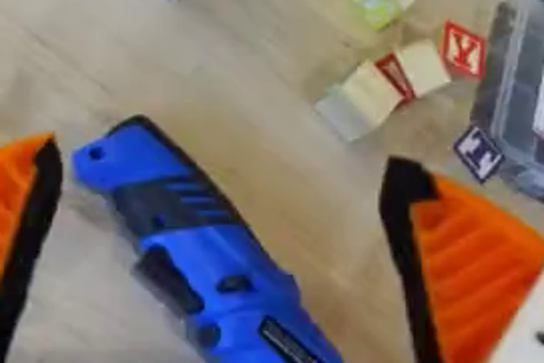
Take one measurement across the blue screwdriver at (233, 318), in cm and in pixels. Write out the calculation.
True span ≈ 5.3 cm
Edge pixels: (198, 346), (292, 275)
Span in pixels = √((292 - 198)² + (346 - 275)²) = 118 px
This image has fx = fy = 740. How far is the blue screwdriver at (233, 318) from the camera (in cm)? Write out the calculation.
Distance = focal length · true span / span in pixels = 740 · 5.3 / 118 = 33.2 cm
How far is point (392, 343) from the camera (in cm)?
38.9
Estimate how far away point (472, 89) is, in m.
0.468
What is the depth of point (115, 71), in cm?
37.2
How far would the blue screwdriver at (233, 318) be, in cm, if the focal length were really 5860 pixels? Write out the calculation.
Distance = focal length · true span / span in pixels = 5860 · 5.3 / 118 = 263.2 cm
